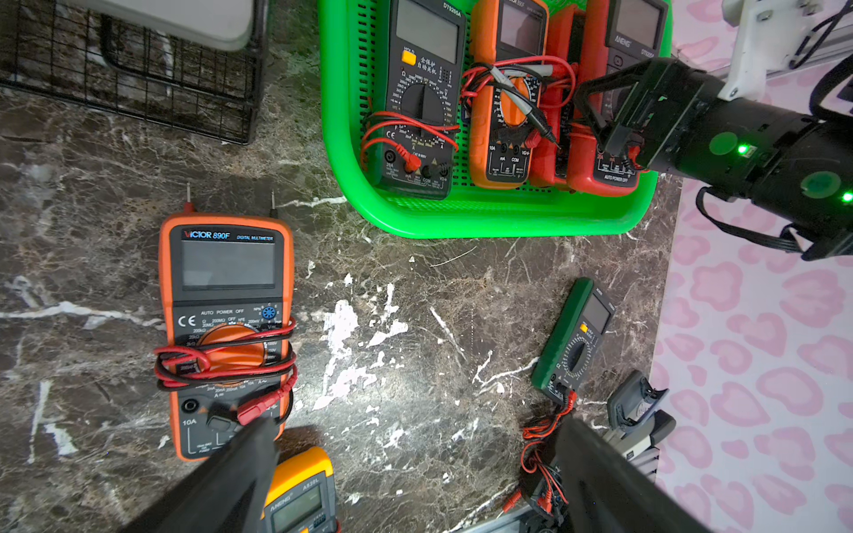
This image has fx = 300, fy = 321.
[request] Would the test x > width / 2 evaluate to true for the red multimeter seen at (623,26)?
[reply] Yes.
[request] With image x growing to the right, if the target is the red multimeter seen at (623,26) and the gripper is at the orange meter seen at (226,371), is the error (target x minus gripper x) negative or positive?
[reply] Positive.
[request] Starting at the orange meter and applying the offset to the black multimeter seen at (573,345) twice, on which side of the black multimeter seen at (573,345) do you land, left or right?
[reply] Right.
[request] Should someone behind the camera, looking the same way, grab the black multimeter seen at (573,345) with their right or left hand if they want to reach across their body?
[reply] Left.
